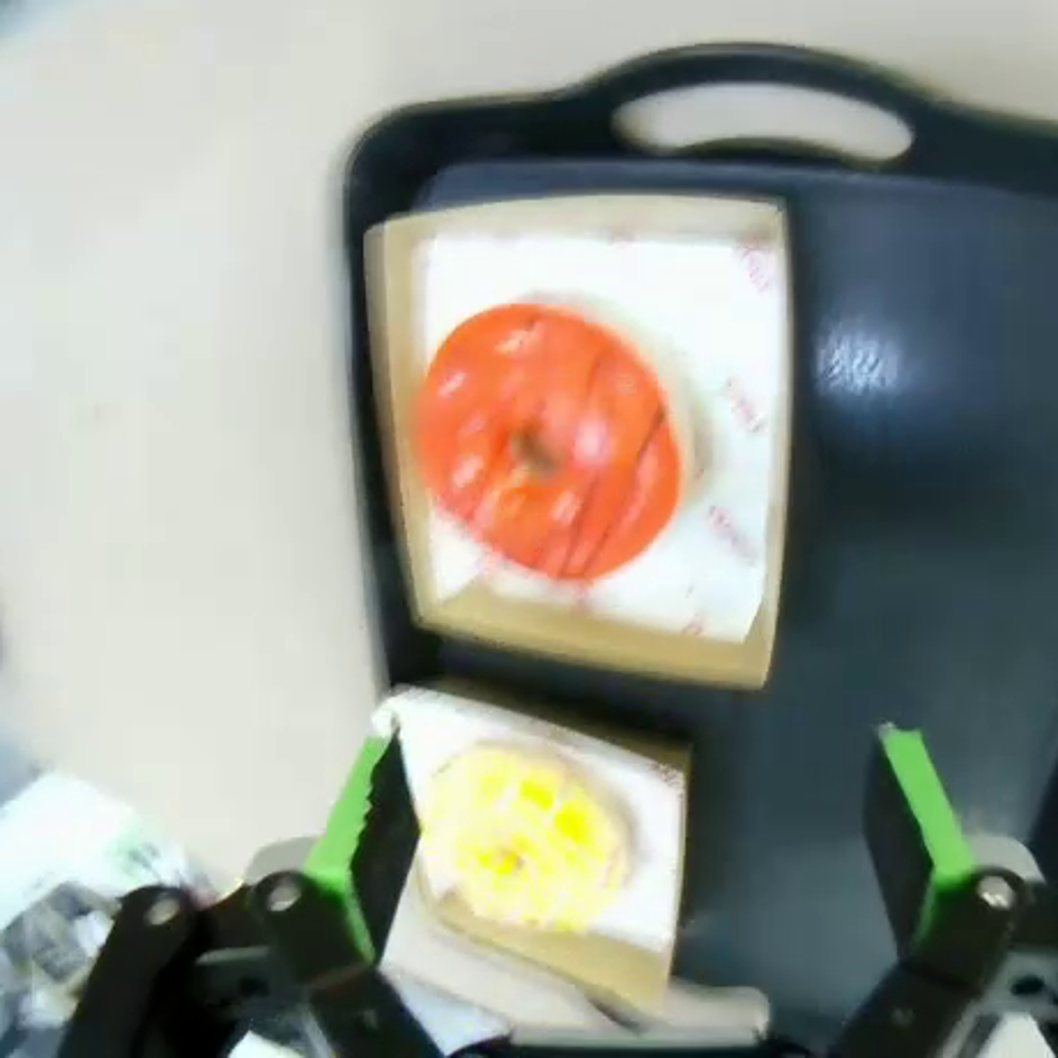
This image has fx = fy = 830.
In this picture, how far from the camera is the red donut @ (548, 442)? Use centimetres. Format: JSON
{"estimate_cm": 25.6}
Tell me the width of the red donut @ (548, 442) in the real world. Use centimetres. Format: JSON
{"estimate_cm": 9.2}
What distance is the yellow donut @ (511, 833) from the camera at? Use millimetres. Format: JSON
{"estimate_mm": 325}
